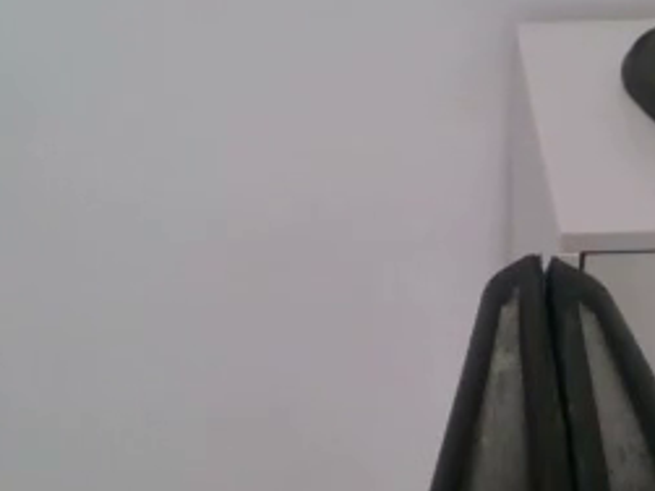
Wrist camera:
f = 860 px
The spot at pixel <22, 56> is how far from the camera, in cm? I'd say 52.5cm.
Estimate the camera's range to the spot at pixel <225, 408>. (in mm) Maybe 646mm.
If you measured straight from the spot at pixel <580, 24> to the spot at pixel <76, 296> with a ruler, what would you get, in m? They're about 0.371m apart.
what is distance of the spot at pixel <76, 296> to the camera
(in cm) The depth is 60.6cm.
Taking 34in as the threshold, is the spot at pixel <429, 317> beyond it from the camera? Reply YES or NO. NO
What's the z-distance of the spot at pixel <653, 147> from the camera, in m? 0.325m or so.
